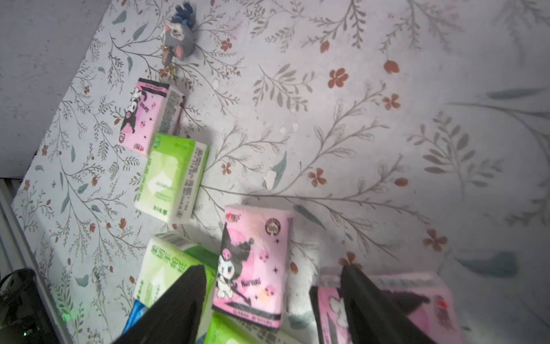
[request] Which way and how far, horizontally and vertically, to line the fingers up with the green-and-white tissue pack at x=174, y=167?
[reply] left by 8.8 centimetres / up by 1.1 centimetres
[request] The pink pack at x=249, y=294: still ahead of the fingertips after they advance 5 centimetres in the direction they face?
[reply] no
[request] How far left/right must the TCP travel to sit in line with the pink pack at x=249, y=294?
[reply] left by 1.6 centimetres
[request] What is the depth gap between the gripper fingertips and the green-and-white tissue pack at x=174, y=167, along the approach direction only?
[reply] about 9.1 centimetres
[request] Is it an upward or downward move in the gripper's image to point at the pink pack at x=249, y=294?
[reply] down
